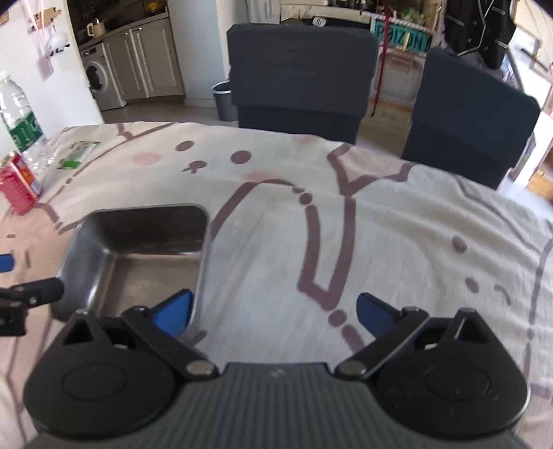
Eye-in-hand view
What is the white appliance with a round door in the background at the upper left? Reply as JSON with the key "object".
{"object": "washing machine"}
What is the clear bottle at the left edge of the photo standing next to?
A red can
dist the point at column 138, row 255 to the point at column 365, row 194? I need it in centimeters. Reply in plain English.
Straight line: 23.2 centimeters.
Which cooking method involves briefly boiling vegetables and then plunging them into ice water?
Blanching
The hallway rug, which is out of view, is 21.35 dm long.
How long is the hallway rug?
21.35 dm
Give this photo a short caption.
Gripper above a patterned tablecloth
